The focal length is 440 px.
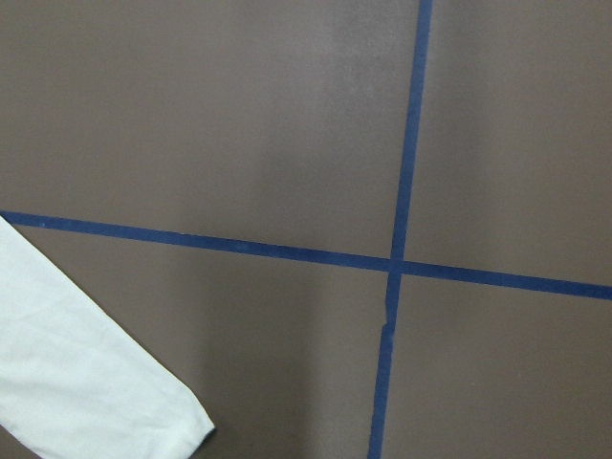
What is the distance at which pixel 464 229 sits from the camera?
338 millimetres

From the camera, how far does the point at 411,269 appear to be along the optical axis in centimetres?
34.0

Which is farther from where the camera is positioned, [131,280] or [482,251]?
[131,280]

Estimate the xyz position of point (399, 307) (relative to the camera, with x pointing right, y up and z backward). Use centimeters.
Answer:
(7.1, -6.1, -33.9)

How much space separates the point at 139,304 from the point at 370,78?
0.847 ft

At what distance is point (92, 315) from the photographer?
0.357 meters

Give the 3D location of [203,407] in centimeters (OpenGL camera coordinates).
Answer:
(-8.2, -14.2, -34.8)

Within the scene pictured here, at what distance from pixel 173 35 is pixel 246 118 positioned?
9.3 centimetres

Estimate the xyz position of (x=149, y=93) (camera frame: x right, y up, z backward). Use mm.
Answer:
(-129, 111, -363)

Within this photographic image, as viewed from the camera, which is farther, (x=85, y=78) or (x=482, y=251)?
(x=85, y=78)

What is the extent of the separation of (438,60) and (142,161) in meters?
0.250

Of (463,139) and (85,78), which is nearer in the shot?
(463,139)

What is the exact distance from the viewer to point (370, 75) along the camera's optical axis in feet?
1.144

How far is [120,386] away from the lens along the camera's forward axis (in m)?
0.352

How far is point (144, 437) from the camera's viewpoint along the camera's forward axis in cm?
34.8

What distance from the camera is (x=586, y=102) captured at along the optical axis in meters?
0.334

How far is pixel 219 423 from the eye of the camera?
0.347m

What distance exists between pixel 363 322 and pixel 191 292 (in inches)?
5.44

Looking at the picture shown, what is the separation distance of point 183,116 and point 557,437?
379 mm

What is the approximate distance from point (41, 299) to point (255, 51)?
0.268m

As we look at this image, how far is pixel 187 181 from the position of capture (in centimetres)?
35.7
